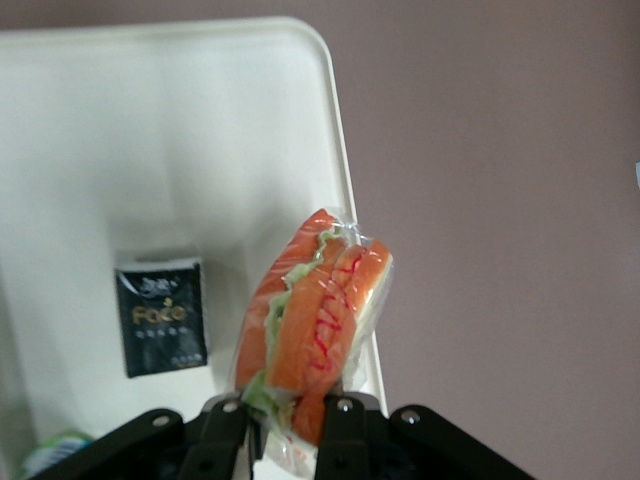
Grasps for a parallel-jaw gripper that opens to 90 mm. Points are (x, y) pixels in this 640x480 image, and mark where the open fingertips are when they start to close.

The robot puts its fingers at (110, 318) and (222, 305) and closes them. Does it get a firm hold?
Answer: Yes

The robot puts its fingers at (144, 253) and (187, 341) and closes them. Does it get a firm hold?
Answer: No

